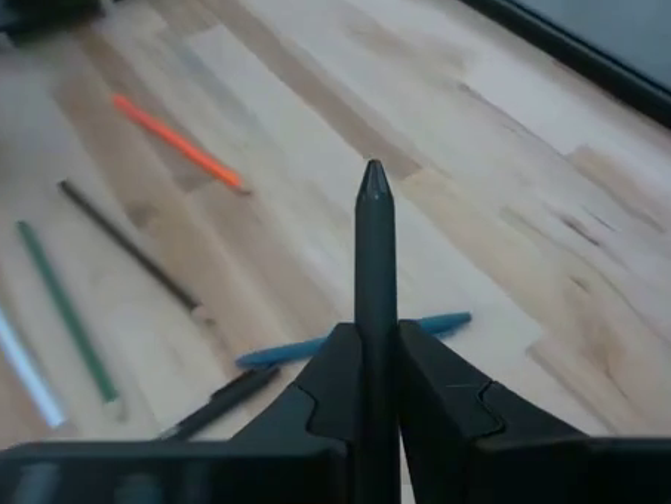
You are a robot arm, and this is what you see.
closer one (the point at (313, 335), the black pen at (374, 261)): The black pen at (374, 261).
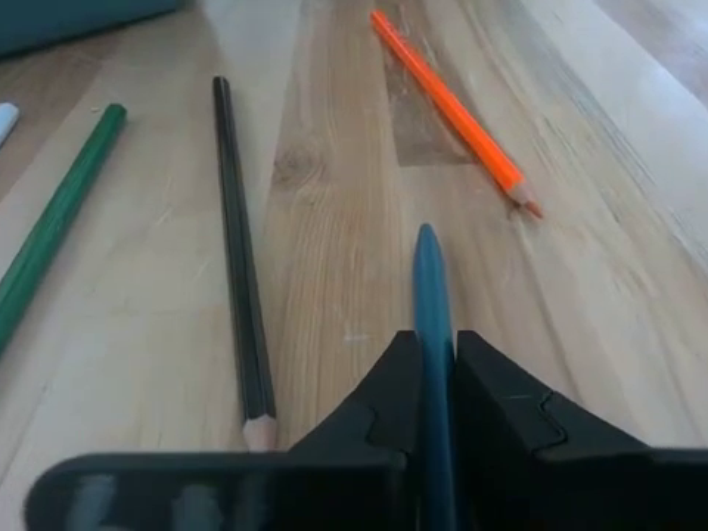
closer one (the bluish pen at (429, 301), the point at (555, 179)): The bluish pen at (429, 301).
